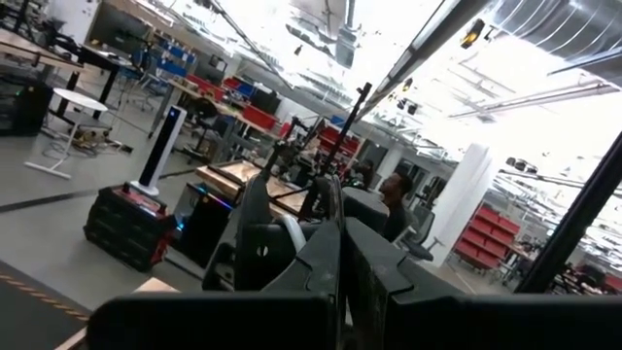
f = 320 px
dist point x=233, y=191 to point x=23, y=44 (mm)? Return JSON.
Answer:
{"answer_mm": 2637}
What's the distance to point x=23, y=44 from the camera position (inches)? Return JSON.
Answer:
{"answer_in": 115.3}
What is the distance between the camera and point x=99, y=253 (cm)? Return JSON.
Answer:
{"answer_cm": 213.1}
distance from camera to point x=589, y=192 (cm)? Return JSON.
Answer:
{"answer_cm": 59.5}
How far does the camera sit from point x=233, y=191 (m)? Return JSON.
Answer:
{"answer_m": 2.235}
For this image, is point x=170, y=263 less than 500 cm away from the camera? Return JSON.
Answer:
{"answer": true}
